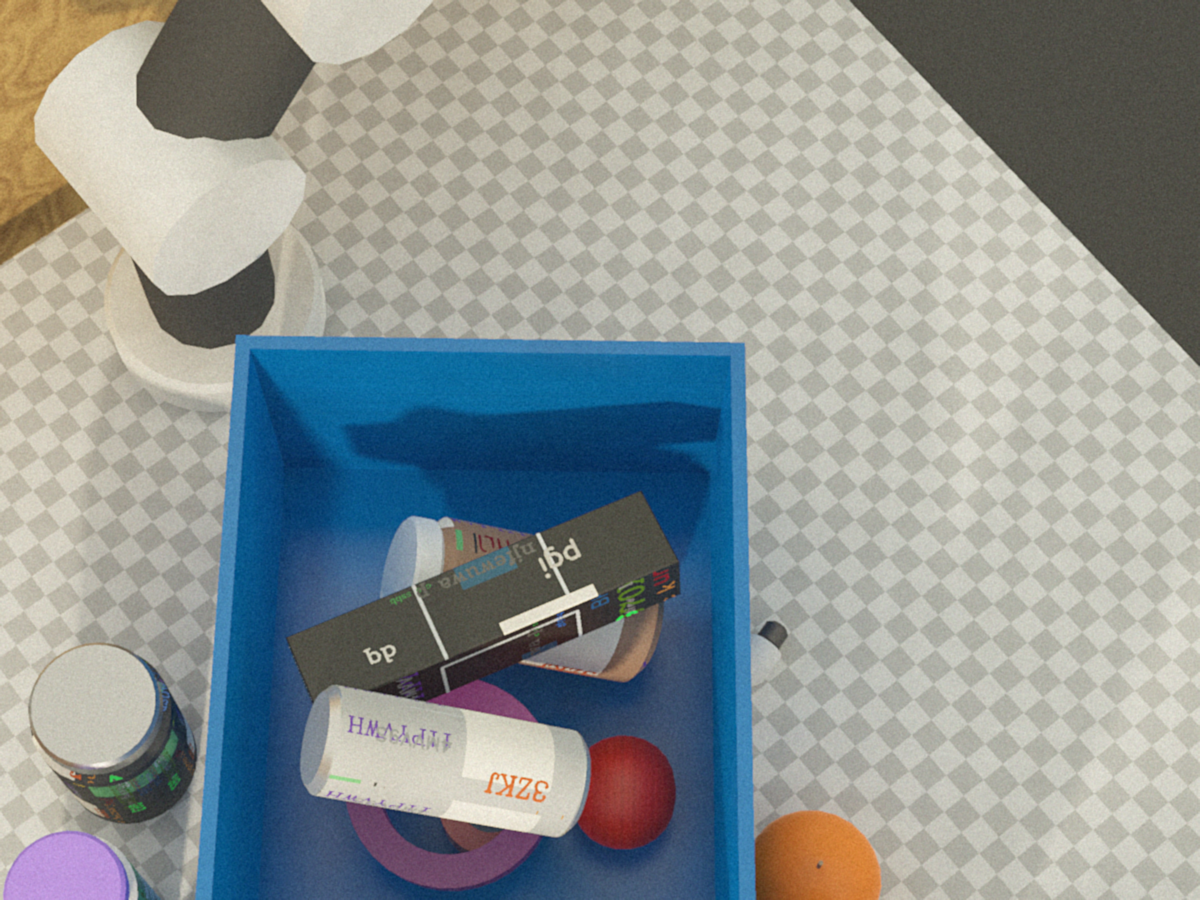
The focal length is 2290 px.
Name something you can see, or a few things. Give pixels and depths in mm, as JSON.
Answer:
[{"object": "plug", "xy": [766, 650], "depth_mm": 1266}, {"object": "jar", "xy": [112, 732], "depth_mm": 1141}]

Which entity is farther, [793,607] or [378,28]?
[793,607]

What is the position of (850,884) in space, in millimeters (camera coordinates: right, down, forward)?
(129, 223, 1177)

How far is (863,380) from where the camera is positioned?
135.1 cm

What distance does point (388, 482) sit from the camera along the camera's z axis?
131.8 centimetres

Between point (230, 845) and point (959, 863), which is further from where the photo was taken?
point (959, 863)

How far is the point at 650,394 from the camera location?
47.89 inches

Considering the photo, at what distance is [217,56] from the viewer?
110.6 centimetres

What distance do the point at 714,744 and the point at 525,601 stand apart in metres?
0.17

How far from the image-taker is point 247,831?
1181 mm

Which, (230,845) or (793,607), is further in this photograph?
(793,607)

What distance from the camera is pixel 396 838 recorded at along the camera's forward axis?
1.19m

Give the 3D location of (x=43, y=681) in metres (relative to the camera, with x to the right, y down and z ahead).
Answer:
(-0.280, 0.116, 1.150)

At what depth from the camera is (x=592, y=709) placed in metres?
1.27

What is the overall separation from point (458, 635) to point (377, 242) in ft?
1.08

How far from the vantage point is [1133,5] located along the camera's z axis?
255.7 cm

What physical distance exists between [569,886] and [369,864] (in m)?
0.11

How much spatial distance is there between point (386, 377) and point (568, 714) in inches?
8.63
